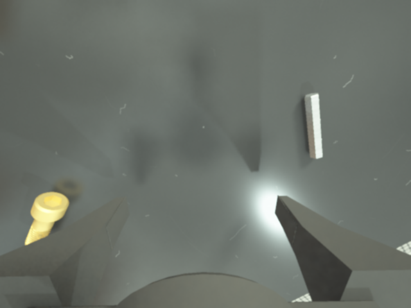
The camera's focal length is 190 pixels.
### distance camera the bolt at pixel (46, 214)
A: 0.122 meters B: 0.059 meters
A: 0.122 meters

### Please tell me the depth of the point at (145, 25) as seen from the camera.
A: 0.151 meters B: 0.100 meters C: 0.067 meters
B: 0.100 meters

### How far into the scene is the point at (287, 66), counting from the camera?
A: 0.111 meters B: 0.175 meters
A: 0.111 meters

### is the point at (256, 137) nearer to camera compared to the point at (358, 225)
A: Yes B: No
A: Yes

### From where this photo was taken, how far away is the point at (168, 46)?
A: 0.183 meters B: 0.105 meters C: 0.322 meters
B: 0.105 meters

### What is the distance between the camera and the point at (72, 150)?
A: 0.073 meters B: 0.125 meters
B: 0.125 meters

